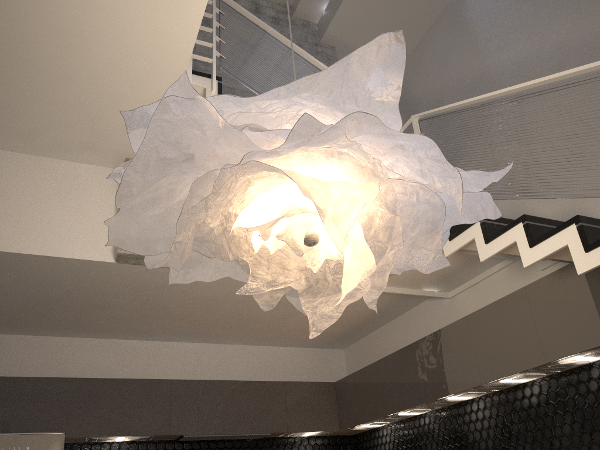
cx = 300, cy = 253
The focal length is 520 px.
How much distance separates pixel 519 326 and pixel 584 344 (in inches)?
19.6

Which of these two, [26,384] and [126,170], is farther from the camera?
[26,384]

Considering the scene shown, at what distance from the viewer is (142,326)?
5101mm

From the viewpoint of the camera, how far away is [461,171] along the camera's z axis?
4.31 ft

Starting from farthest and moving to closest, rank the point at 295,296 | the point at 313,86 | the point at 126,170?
the point at 295,296 → the point at 126,170 → the point at 313,86

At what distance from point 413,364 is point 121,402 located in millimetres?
2705

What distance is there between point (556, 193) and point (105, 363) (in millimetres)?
4437

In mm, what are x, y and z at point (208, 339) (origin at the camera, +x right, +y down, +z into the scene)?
(-994, 938, 5657)

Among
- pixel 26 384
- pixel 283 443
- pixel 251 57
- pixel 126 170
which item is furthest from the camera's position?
pixel 283 443

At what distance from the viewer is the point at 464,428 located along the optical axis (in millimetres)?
4357

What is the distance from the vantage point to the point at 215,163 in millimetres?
1197

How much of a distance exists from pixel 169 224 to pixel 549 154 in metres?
2.12

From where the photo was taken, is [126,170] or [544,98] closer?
[126,170]

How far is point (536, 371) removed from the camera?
349 centimetres

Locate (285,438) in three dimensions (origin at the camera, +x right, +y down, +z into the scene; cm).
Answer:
(-16, 202, 566)

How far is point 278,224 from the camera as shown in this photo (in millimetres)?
1378

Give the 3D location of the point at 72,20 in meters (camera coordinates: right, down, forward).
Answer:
(-1.27, -1.30, 2.90)

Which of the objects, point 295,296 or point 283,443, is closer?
point 295,296

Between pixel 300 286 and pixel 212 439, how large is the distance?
4287 millimetres

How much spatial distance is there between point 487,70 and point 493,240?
7.36 feet

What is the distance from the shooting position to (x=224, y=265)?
1792 mm

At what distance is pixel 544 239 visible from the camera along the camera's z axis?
8.97 ft

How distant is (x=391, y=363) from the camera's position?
485 cm
